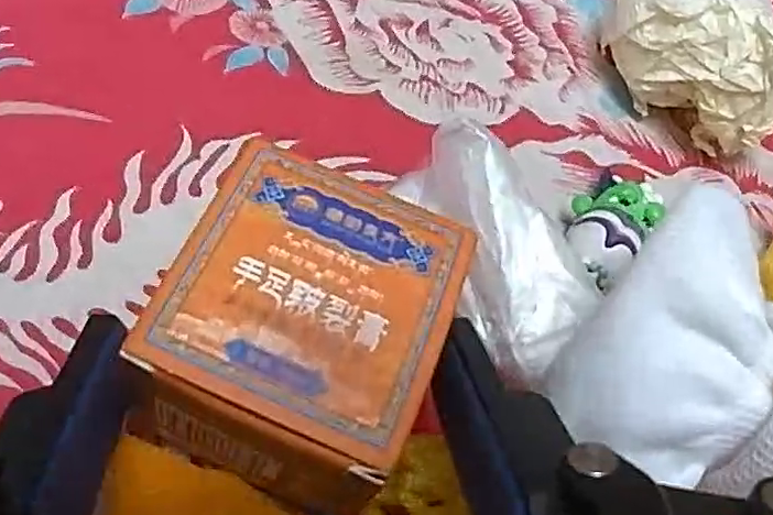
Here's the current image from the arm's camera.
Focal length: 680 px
Q1. Moving the crumpled paper ball which way, left or right, would make it more off-centre in the picture?
A1. right

Q2. Using a heat-style depth colormap where near is light and far is dark, would the white sock at [681, 363] or the crumpled paper ball be the lighter patch? Answer the white sock at [681, 363] or the crumpled paper ball.
A2. the white sock

Q3. Using a camera frame where z increases straight out from the lens, is the z value of the crumpled paper ball smaller than that of the white sock at [681, 363]?
A3. no

